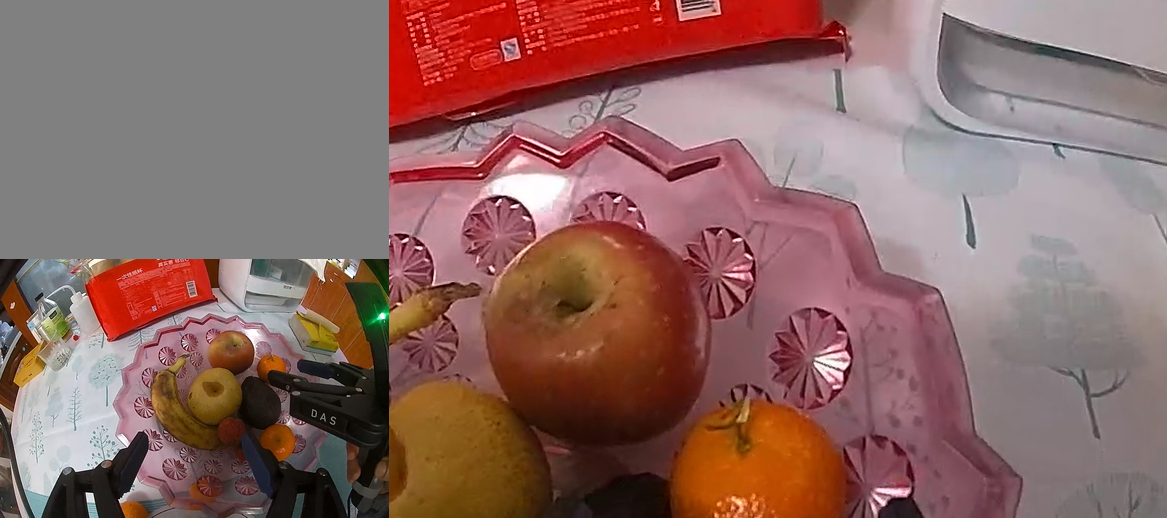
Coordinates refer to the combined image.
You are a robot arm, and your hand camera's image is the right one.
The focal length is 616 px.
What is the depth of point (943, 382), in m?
0.148
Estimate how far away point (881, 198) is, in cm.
26.7
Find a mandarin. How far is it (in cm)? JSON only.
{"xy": [755, 485], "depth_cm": 13.9}
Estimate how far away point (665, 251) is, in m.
0.165
